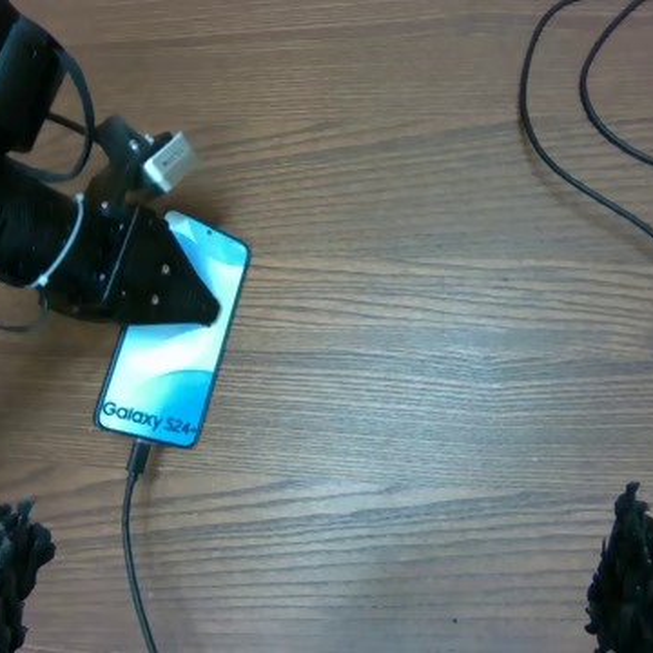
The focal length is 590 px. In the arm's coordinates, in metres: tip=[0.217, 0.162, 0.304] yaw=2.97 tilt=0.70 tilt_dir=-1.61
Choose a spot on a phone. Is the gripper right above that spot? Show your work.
Phone: at (169, 354)
Spot straight below the gripper: (377, 494)
Gap right in the picture ≈ -0.144 m
Gap up in the picture ≈ 0.095 m
Picture right, in the arm's axes = (cos(yaw), sin(yaw)) = (cos(2.97), sin(2.97)) = (-0.985, 0.171)
Picture up, in the arm's axes = (-sin(yaw), cos(yaw)) = (-0.171, -0.985)
Move = gap right * picture right + gap up * picture up = -0.144 * (-0.985, 0.171) + 0.095 * (-0.171, -0.985) = (0.126, -0.118) m
Target = tip + move = (0.217, 0.162) + (0.126, -0.118) = (0.343, 0.044) m
Length of the move = sqrt(0.126^2 + (-0.118)^2) = 0.173 m
Lined up (within 0.02 m)? 0.173 >= 0.02, so no
